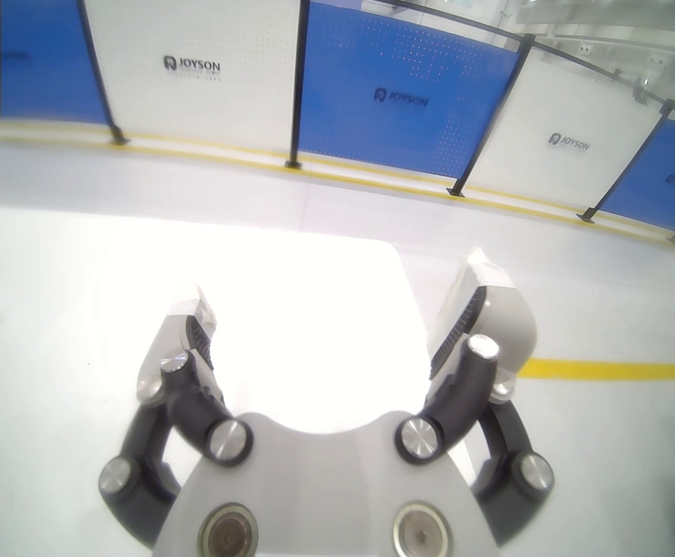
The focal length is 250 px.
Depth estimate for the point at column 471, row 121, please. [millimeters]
1923 mm
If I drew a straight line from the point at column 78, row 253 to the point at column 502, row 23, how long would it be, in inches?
102.3 in
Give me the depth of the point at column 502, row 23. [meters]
1.599 m
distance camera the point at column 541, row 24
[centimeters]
158.8 cm
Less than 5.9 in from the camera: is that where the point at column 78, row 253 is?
No
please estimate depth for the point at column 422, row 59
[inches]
66.2 in
